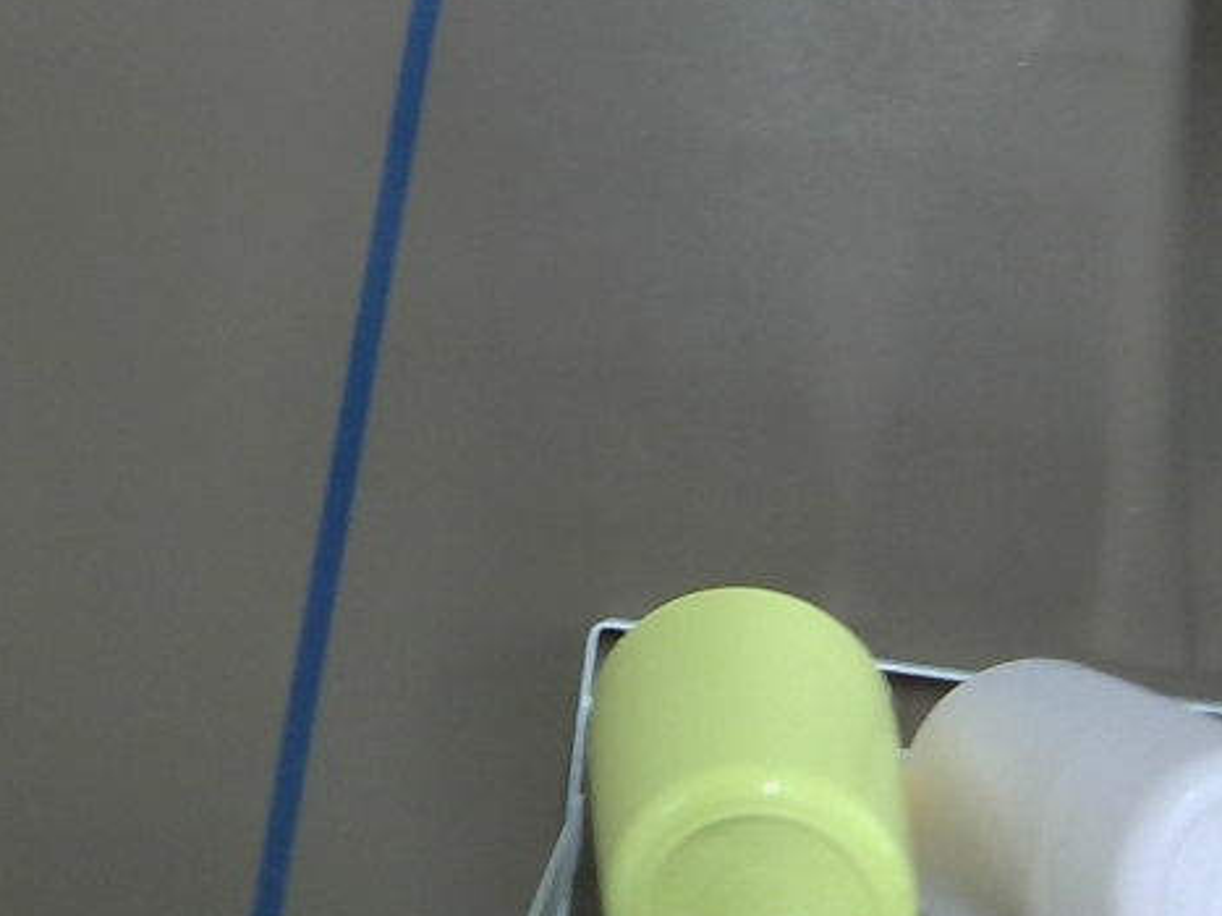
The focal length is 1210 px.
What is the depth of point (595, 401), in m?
0.397
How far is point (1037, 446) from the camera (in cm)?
37.9
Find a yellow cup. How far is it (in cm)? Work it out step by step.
Location: (747, 744)
Opposite edges: (592, 768), (898, 768)
Size in the image = 898 - 592 = 306 px
Actual size ≈ 6.3 cm
Depth = focal length * actual size / size in the image = 1210 * 6.3 / 306 = 24.9 cm
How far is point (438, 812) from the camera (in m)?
0.383
